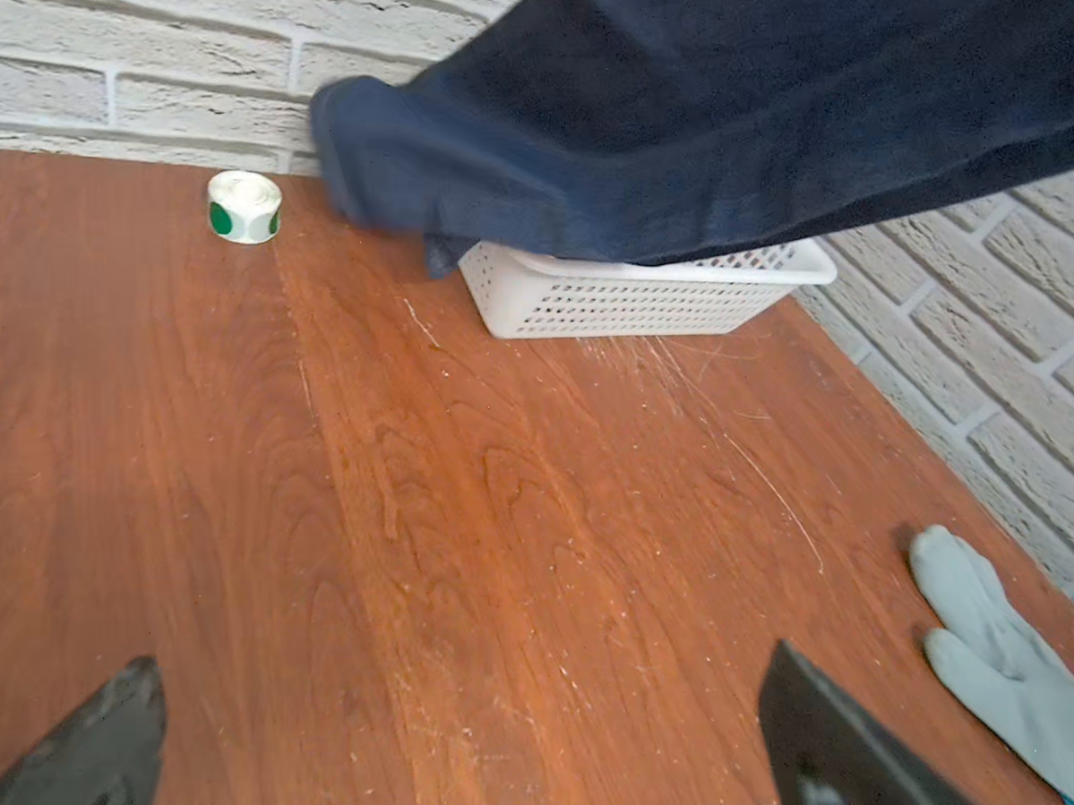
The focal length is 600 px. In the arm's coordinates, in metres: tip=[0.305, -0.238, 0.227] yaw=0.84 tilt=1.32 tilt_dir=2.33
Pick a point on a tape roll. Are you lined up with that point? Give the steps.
Tape roll: at (244, 197)
Spot straight below the gripper: below the image
Offset right in the image ~ -0.115 m
Offset up in the image ~ 0.383 m
Image right, in the arm's axes = (cos(yaw), sin(yaw)) = (cos(0.84), sin(0.84)) = (0.667, 0.745)
Image up, in the arm's axes = (-sin(yaw), cos(yaw)) = (-0.745, 0.667)
Move = offset right * image right + offset up * image up = -0.115 * (0.667, 0.745) + 0.383 * (-0.745, 0.667) = (-0.362, 0.170) m
New position = tip + move = (0.305, -0.238) + (-0.362, 0.170) = (-0.057, -0.068) m
Distance to move = sqrt((-0.362)**2 + 0.170**2) = 0.400 m
Lined up (within 0.02 m)? 0.400 >= 0.02, so no
